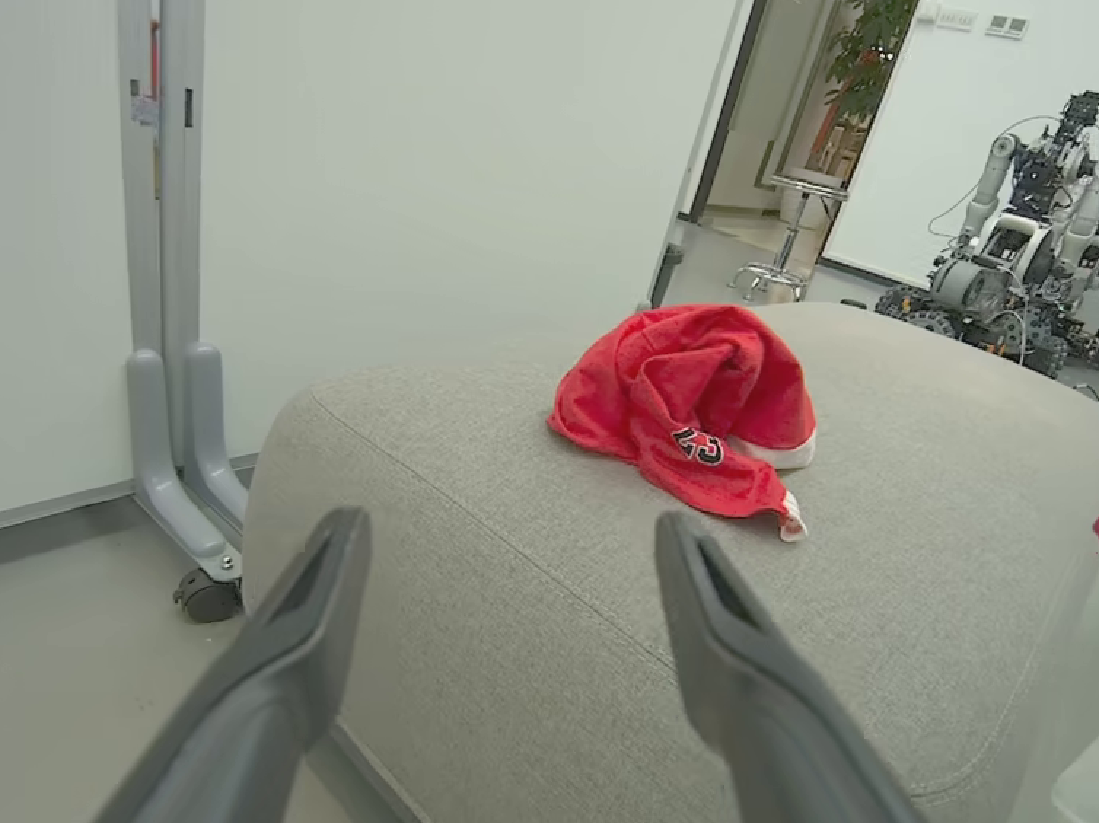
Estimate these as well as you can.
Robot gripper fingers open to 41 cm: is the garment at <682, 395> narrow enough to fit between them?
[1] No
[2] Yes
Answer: [2] Yes
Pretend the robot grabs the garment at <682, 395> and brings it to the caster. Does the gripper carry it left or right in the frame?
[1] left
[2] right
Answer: [1] left
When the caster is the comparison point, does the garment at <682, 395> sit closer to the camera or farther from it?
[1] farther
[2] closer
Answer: [2] closer
